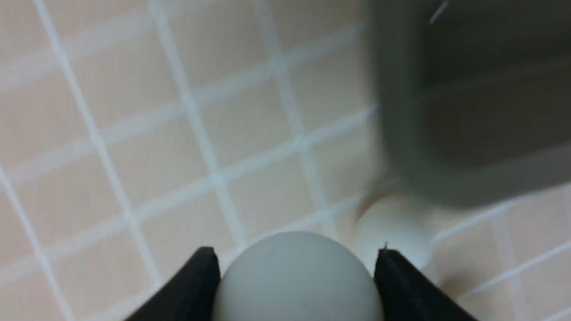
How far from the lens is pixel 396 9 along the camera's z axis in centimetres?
14.3

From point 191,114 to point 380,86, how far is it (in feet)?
0.34

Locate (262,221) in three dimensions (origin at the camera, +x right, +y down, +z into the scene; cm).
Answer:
(-1.2, 3.2, 23.0)

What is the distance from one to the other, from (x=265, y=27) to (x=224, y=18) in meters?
0.02

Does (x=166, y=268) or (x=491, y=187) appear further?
(x=166, y=268)

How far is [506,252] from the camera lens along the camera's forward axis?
253 mm

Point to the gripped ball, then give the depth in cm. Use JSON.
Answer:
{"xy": [298, 288], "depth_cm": 8.9}

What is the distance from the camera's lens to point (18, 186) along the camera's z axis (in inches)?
8.30

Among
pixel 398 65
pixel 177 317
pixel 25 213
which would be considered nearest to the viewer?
pixel 177 317

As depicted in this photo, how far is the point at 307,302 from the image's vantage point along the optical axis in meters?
0.09

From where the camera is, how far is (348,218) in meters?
0.24

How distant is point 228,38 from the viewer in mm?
208

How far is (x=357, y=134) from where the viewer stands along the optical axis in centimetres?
22.8

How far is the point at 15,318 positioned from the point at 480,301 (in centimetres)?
25.0

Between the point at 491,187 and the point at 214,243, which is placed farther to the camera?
the point at 214,243

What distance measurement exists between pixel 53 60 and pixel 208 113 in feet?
0.23

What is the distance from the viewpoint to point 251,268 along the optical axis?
9.5 cm

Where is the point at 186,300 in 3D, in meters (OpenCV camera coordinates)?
(-0.020, 0.028, 0.088)
